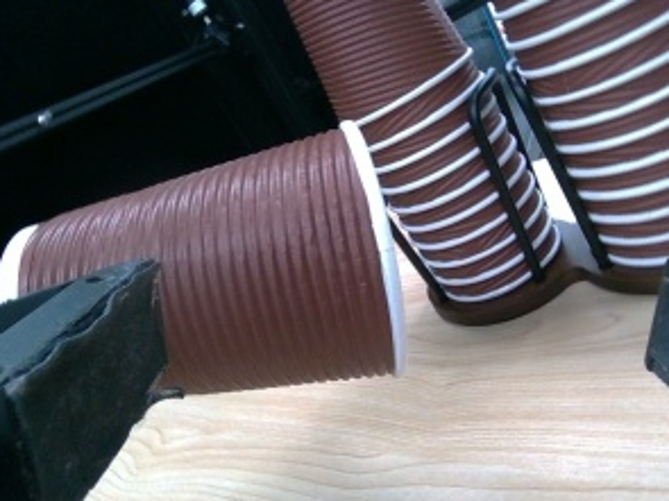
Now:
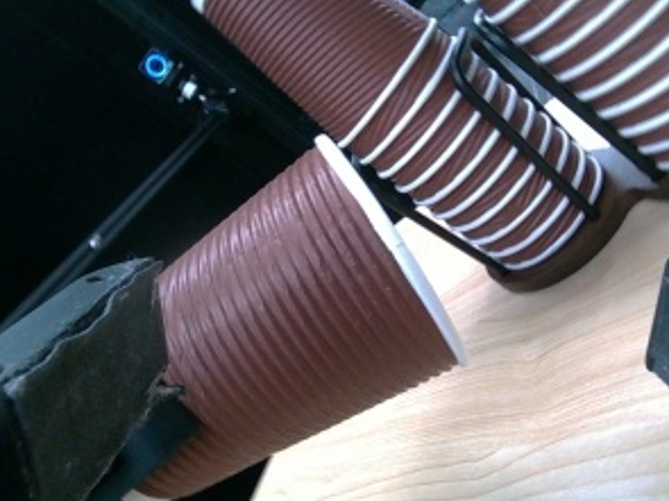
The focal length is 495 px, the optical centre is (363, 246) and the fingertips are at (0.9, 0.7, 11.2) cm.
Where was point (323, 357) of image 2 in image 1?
[280, 324]
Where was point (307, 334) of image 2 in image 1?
[273, 297]
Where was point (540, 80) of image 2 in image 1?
[542, 142]
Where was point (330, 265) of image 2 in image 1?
[320, 243]
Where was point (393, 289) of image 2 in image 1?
[368, 286]
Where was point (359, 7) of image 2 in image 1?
[411, 11]
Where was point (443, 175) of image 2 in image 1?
[425, 192]
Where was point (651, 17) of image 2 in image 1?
[654, 130]
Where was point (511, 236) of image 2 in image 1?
[462, 270]
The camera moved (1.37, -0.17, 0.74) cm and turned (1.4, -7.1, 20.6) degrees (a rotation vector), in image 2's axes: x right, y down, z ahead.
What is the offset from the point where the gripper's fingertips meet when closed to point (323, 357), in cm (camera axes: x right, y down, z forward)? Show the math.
Same point in image 1: (280, 324)
Lens distortion: small
Without the rotation = (280, 324) rotated by (-1.4, 7.1, -20.6) degrees = (375, 349)
Disparity in x = 375 - 323 = 52 px
Pixels from centre = 375 - 363 = 12 px
Depth = (focal length * move right - pixels from centre * move ahead) / disparity = (495 * 1.37 - 12 * 0.74) / 52 = (678.15 - 8.88) / 52 = 669.27 / 52 = 12.9 cm
Right of the camera = (x - centre x) * depth / focal length = (323 - 363) * 12.9 / 495 = -1.0 cm
Down from the camera = (y - centre y) * depth / focal length = (357 - 246) * 12.9 / 495 = 2.9 cm
From the fingertips = (right, down, depth) - fingertips = (-1.0, 2.9, 12.9) - (0.9, 0.7, 11.2) = (-1.9, 2.2, 1.7) cm
Would the fingertips close on that exact spot? no
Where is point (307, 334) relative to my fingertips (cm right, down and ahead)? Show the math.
Same point in image 1: (273, 297)
Lens distortion: small
Without the rotation = (273, 297) rotated by (-1.4, 7.1, -20.6) degrees = (359, 326)
Disparity in x = 359 - 307 = 52 px
Pixels from centre = 359 - 363 = -4 px
Depth = (focal length * move right - pixels from centre * move ahead) / disparity = (495 * 1.37 - (-4) * 0.74) / 52 = (678.15 - (-2.96)) / 52 = 681.11 / 52 = 13.1 cm
Right of the camera = (x - centre x) * depth / focal length = (307 - 363) * 13.1 / 495 = -1.5 cm
Down from the camera = (y - centre y) * depth / focal length = (334 - 246) * 13.1 / 495 = 2.3 cm
From the fingertips = (right, down, depth) - fingertips = (-1.5, 2.3, 13.1) - (0.9, 0.7, 11.2) = (-2.4, 1.6, 1.9) cm
Would the fingertips close on that exact spot? no
